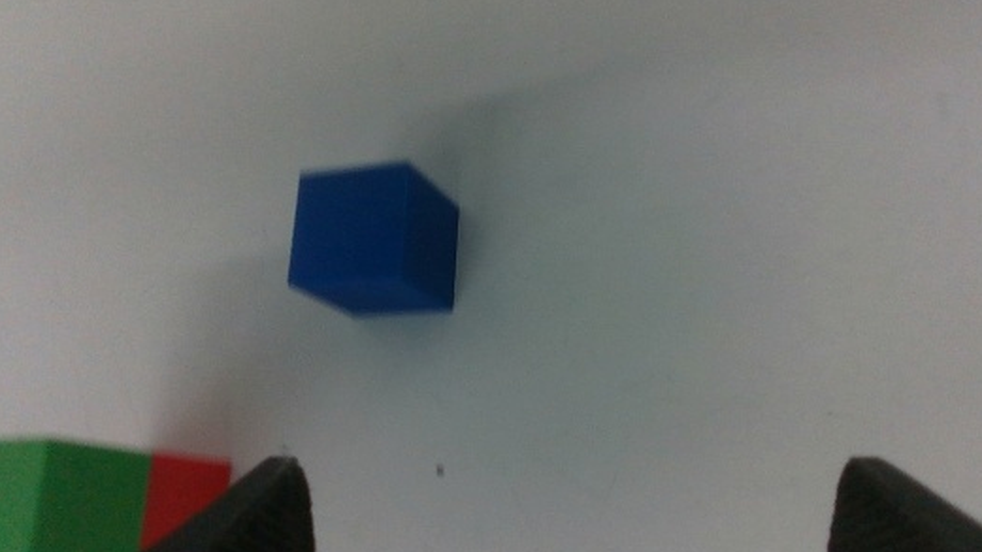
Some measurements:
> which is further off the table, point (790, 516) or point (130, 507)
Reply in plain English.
Of point (790, 516) and point (130, 507), point (130, 507) is higher.
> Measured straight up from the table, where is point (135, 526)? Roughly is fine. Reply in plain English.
Measured up from the table, point (135, 526) is at 6 cm.
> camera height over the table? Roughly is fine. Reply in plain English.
The camera is 32 cm above the table.
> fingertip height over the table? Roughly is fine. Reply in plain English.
The tool tip's height over the table is 20 cm.
